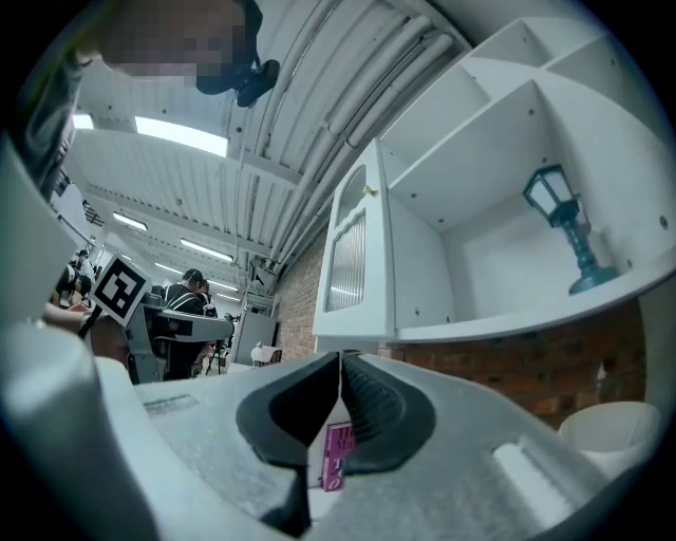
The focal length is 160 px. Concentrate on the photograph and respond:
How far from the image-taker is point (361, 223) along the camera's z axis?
40.4cm

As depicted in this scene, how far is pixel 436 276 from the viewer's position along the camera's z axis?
13.42 inches

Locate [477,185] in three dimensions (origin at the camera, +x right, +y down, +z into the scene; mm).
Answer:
(323, -194, 278)

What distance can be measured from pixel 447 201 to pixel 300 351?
58.68 inches

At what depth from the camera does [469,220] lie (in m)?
0.37

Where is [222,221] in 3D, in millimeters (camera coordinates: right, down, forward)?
(-2166, -877, 2514)

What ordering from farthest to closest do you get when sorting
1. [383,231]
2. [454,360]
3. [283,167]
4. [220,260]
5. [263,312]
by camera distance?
[220,260]
[263,312]
[283,167]
[454,360]
[383,231]

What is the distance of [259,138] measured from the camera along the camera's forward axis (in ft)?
4.22

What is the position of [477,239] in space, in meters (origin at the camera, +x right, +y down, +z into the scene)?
(0.366, -0.078, 0.341)

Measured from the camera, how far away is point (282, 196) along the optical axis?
78.03 inches

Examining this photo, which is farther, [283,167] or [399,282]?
[283,167]

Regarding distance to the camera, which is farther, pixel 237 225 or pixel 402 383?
pixel 237 225

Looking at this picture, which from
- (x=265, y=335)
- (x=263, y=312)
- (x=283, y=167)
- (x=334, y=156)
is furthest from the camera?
(x=263, y=312)

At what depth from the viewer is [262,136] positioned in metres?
1.27

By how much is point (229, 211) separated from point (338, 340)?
111.51 inches

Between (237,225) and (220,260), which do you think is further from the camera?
(220,260)

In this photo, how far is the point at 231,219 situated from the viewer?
2451 mm

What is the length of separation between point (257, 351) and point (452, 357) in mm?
1558

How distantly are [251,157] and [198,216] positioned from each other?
1.99 meters

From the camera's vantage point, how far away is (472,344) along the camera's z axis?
32.8cm

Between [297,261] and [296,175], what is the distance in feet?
4.37

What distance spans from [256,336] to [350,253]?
7.895ft

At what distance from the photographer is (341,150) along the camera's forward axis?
106.2 centimetres
